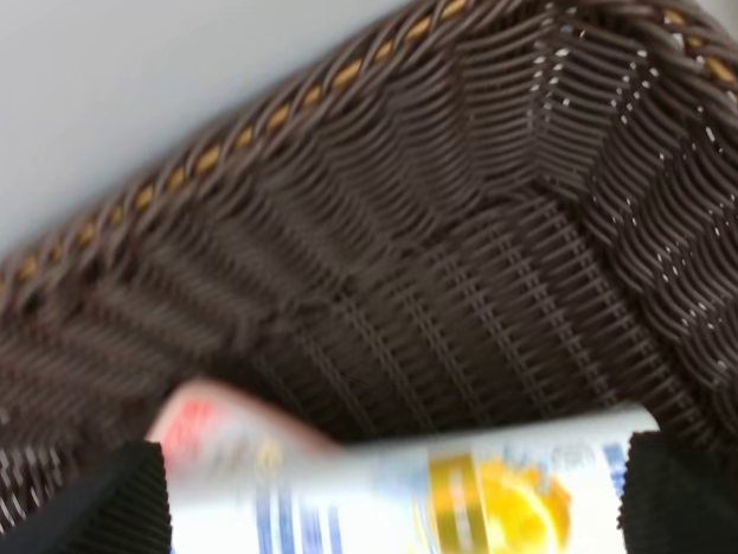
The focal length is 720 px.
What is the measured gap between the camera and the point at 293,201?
0.290 meters

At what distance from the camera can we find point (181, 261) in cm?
28.3

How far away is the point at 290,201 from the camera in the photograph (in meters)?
0.290

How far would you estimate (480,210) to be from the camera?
0.310m

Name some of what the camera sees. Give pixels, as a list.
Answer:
- white bottle (464,500)
